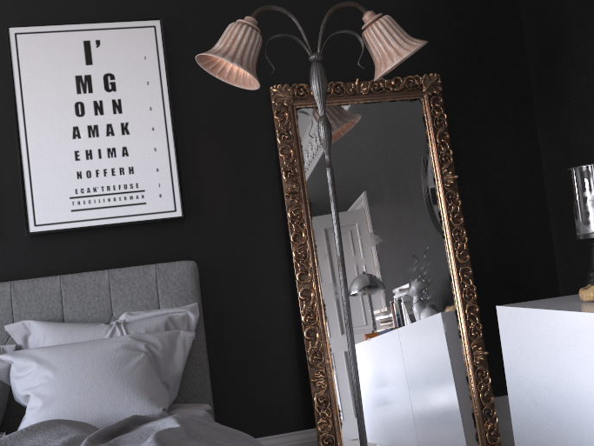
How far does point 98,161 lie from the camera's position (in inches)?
157

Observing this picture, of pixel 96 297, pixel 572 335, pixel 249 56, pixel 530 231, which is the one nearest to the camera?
pixel 572 335

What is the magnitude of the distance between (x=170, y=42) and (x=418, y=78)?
1.39 meters

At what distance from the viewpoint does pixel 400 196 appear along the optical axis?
424cm

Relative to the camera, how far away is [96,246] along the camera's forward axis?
4004mm

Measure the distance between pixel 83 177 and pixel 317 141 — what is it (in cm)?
125

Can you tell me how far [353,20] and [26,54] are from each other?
1.76 m

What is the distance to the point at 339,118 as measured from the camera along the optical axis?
167 inches

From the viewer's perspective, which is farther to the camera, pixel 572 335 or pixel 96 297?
pixel 96 297

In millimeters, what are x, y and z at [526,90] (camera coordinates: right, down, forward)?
(1358, -782, 4517)

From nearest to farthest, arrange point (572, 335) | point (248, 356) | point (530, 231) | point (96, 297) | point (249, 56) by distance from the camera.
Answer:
point (572, 335) < point (249, 56) < point (96, 297) < point (248, 356) < point (530, 231)

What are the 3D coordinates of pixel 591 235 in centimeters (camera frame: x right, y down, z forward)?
(138, 6, 356)

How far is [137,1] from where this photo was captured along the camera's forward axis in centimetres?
413

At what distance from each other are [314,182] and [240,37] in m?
1.00

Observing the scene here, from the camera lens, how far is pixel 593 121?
12.9 ft

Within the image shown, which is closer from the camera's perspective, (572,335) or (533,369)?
(572,335)

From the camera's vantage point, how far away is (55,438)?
2.75m

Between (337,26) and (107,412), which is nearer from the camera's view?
(107,412)

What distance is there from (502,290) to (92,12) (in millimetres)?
2723

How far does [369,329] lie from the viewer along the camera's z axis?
13.4ft

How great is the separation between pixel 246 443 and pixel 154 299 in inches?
45.7

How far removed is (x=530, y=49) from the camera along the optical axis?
4.48 metres

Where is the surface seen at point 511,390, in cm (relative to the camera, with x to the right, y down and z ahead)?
(105, 82, 375)
